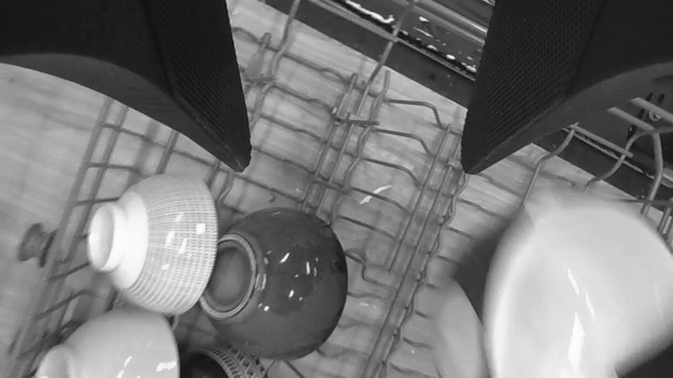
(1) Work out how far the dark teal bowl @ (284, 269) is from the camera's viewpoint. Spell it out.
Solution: Three hundred twenty-two millimetres.
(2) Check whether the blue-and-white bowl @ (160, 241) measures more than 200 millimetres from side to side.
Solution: No.
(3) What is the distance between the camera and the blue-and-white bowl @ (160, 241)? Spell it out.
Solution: Three hundred eighteen millimetres.
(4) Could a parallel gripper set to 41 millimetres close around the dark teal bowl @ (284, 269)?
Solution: No.
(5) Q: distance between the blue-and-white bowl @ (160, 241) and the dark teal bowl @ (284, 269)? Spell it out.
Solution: Eighty-seven millimetres.
